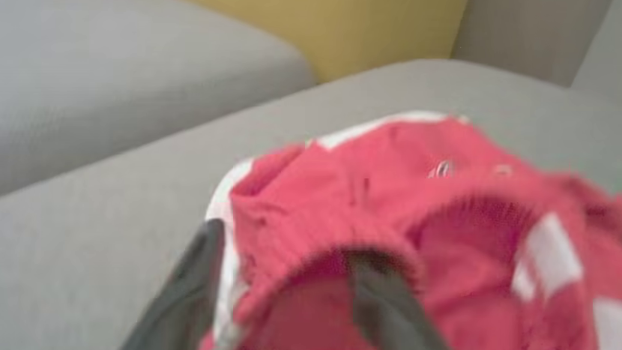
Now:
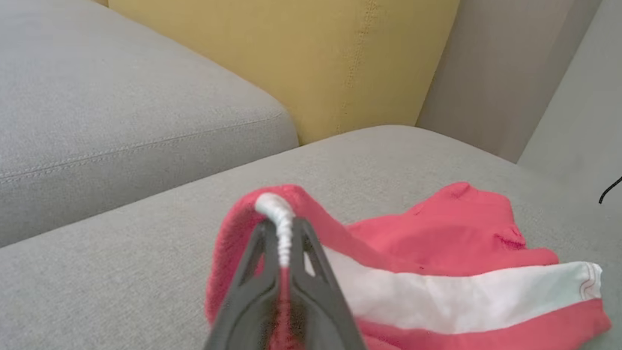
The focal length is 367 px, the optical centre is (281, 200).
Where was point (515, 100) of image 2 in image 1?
[562, 23]
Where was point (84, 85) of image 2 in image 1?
[82, 41]
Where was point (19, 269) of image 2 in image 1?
[1, 218]
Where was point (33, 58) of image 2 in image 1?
[30, 22]
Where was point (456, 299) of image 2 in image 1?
hidden
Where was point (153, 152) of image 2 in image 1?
[159, 104]
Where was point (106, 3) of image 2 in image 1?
out of view
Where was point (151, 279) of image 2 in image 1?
[147, 218]
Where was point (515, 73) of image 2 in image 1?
out of view
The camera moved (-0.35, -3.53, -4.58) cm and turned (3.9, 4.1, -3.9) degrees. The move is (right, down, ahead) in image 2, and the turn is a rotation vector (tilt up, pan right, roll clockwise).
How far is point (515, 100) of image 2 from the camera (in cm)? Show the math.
In image 1: (562, 23)
Lens distortion: too large to triangulate
Estimated depth ≈ 73.5 cm
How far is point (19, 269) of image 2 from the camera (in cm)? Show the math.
In image 1: (1, 218)
Lens distortion: too large to triangulate
Estimated depth ≈ 25.1 cm
